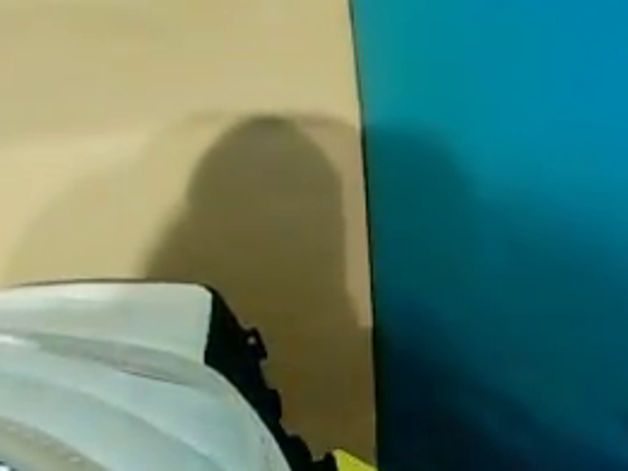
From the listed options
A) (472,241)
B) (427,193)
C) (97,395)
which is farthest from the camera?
(427,193)

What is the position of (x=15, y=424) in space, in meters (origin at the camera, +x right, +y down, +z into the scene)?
(-0.048, 0.030, 0.067)

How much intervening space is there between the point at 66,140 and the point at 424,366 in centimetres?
13.1

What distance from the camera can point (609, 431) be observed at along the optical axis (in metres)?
0.062

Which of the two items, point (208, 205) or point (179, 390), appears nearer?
point (179, 390)

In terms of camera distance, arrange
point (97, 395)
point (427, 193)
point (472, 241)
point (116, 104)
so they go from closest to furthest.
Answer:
1. point (97, 395)
2. point (472, 241)
3. point (427, 193)
4. point (116, 104)

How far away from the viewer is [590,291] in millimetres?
68

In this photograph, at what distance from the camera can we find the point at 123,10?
0.501 ft

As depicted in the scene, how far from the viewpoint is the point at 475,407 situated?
105 millimetres

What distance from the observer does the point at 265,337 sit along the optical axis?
0.528 ft

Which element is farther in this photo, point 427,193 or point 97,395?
point 427,193

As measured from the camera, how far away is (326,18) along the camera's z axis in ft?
0.545

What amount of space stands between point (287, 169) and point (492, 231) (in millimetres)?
83

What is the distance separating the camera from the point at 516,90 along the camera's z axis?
8.3 cm

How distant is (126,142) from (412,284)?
0.099 m

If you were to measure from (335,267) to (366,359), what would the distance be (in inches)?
1.30

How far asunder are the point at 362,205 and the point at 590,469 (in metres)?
0.115

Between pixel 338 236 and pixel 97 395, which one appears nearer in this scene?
pixel 97 395

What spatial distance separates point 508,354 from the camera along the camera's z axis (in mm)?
91

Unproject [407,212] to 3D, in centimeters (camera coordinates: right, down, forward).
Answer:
(2.6, -0.6, 13.8)

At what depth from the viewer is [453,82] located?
0.105 metres

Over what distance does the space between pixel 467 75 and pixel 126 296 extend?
9.6cm

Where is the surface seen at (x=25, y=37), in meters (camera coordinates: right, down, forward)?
(-0.099, -0.071, 0.146)
